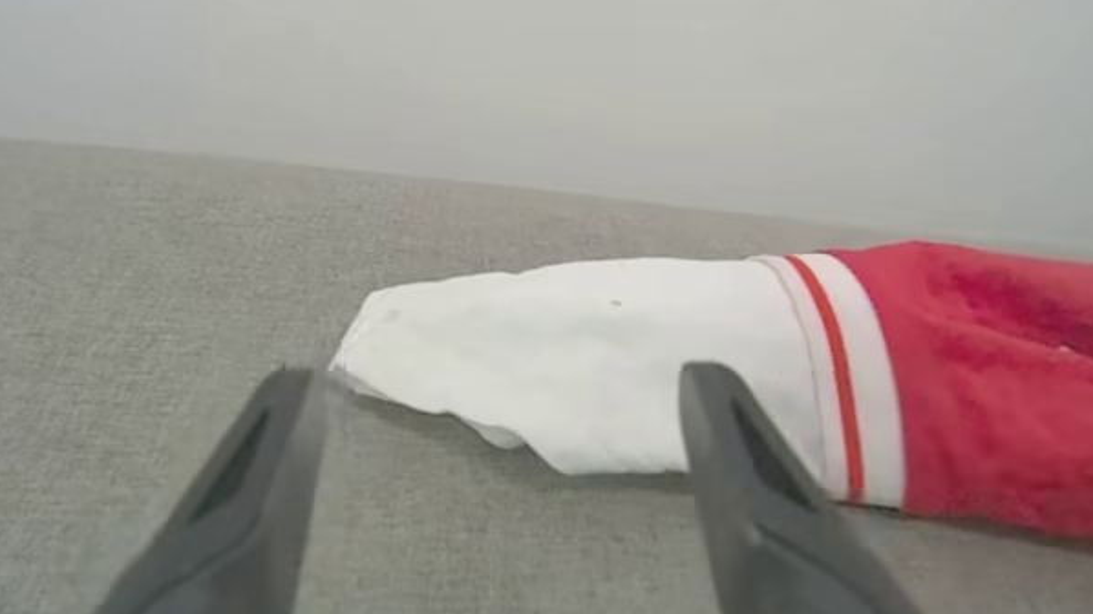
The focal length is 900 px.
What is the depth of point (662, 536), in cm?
21.9
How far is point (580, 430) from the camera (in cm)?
21.8
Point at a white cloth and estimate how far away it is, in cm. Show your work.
Pixel: (540, 353)
Endpoints: (331, 367), (812, 367)
Size in pixels = 812 - 331 = 481 px
Actual size ≈ 12.3 cm
Distance from the camera = focal length · actual size / size in pixels = 900 · 12.3 / 481 = 23.0 cm
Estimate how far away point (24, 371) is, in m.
0.24
